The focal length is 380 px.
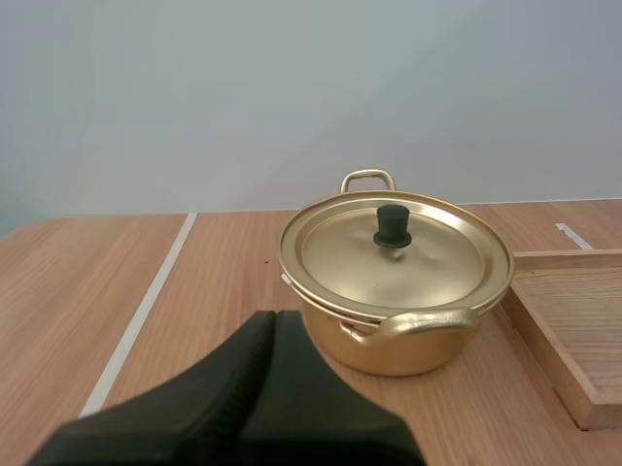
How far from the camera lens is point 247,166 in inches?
18.13

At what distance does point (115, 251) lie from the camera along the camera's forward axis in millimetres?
419

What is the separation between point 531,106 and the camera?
425 millimetres

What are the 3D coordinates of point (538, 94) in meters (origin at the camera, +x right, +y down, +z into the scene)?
(0.247, -0.154, 0.418)

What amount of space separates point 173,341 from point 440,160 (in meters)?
0.356

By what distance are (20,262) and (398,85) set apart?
1.486ft

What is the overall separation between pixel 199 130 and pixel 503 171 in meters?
0.373

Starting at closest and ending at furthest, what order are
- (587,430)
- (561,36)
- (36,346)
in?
(587,430) < (36,346) < (561,36)

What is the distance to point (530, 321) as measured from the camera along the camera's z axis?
0.285 meters

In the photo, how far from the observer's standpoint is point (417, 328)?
192mm

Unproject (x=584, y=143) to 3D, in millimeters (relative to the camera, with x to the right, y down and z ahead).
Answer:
(322, -108, 452)

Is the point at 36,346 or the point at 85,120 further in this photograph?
the point at 85,120

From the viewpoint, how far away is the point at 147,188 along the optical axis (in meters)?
0.475

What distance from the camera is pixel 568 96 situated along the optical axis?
16.55 inches

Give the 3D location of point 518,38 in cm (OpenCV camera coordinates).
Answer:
(20.6, -20.0, 38.5)

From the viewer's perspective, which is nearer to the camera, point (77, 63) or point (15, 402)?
point (15, 402)

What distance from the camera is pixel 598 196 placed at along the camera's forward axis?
49.5 cm

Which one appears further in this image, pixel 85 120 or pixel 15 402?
pixel 85 120

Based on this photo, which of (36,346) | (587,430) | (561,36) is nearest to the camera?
(587,430)

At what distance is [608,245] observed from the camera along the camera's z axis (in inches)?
15.96

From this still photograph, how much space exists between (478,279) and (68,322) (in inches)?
13.09

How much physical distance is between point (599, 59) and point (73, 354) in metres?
0.574

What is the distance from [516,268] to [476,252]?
10.6cm
